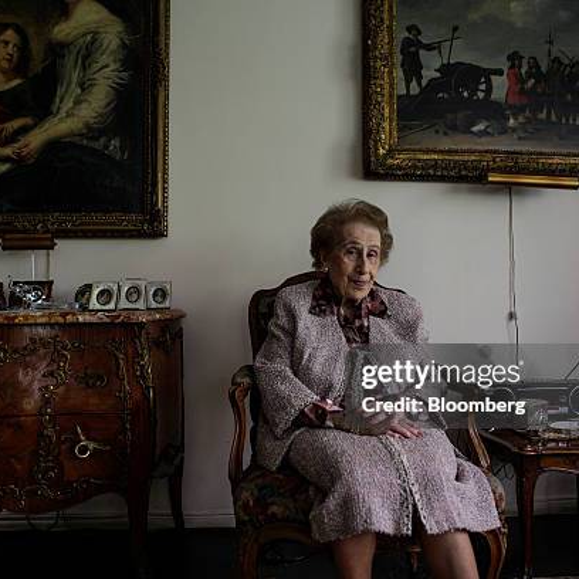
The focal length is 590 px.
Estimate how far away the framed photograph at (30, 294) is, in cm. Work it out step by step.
Edge pixels: (8, 295), (51, 294)
True span ≈ 16.8 cm
Apparent span = sqrt((51 - 8)^2 + (295 - 294)^2) = 43 px
Depth = focal length * true span / apparent span = 590 * 16.8 / 43 = 230.5 cm
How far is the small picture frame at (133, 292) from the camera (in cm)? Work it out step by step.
Edge pixels: (131, 278), (131, 309)
True span ≈ 12.7 cm
Apparent span = 309 - 278 = 31 px
Depth = focal length * true span / apparent span = 590 * 12.7 / 31 = 241.7 cm
